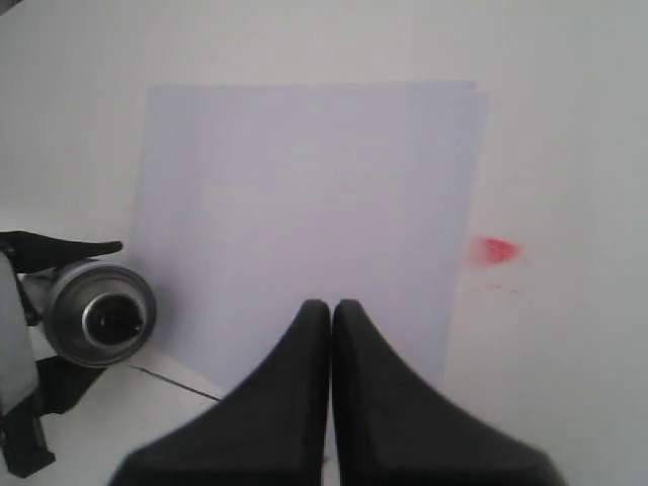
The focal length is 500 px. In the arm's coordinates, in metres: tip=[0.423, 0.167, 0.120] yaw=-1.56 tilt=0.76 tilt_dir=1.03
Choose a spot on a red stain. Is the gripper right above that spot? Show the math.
Red stain: at (493, 250)
Going straight down, the gripper lands at: (509, 303)
Offset right in the image ~ -0.008 m
Offset up in the image ~ 0.024 m
Image right, in the arm's axes = (cos(yaw), sin(yaw)) = (cos(-1.56), sin(-1.56)) = (0.011, -1.000)
Image up, in the arm's axes = (-sin(yaw), cos(yaw)) = (1.000, 0.011)
Move = offset right * image right + offset up * image up = -0.008 * (0.011, -1.000) + 0.024 * (1.000, 0.011) = (0.024, 0.008) m
Target = tip + move = (0.423, 0.167) + (0.024, 0.008) = (0.447, 0.175) m
Distance to move = sqrt(0.024**2 + 0.008**2) = 0.025 m
Lined up (within 0.02 m)? 0.025 >= 0.02, so no
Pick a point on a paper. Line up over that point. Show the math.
Paper: at (303, 192)
Going straight down, the gripper lands at: (509, 303)
Offset right in the image ~ -0.126 m
Offset up in the image ~ 0.054 m
Image right, in the arm's axes = (cos(yaw), sin(yaw)) = (cos(-1.56), sin(-1.56)) = (0.011, -1.000)
Image up, in the arm's axes = (-sin(yaw), cos(yaw)) = (1.000, 0.011)
Move = offset right * image right + offset up * image up = -0.126 * (0.011, -1.000) + 0.054 * (1.000, 0.011) = (0.053, 0.127) m
Target = tip + move = (0.423, 0.167) + (0.053, 0.127) = (0.476, 0.294) m
Distance to move = sqrt(0.053**2 + 0.127**2) = 0.138 m
Lined up already (within 0.02 m)? 0.138 >= 0.02, so no
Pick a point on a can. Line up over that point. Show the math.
Can: at (60, 303)
Going straight down, the gripper lands at: (509, 303)
Offset right in the image ~ -0.227 m
Offset up in the image ~ -0.013 m
Image right, in the arm's axes = (cos(yaw), sin(yaw)) = (cos(-1.56), sin(-1.56)) = (0.011, -1.000)
Image up, in the arm's axes = (-sin(yaw), cos(yaw)) = (1.000, 0.011)
Move = offset right * image right + offset up * image up = -0.227 * (0.011, -1.000) + (-0.013) * (1.000, 0.011) = (-0.015, 0.227) m
Target = tip + move = (0.423, 0.167) + (-0.015, 0.227) = (0.408, 0.394) m
Distance to move = sqrt((-0.015)**2 + 0.227**2) = 0.227 m
Lined up already (within 0.02 m)? 0.227 >= 0.02, so no
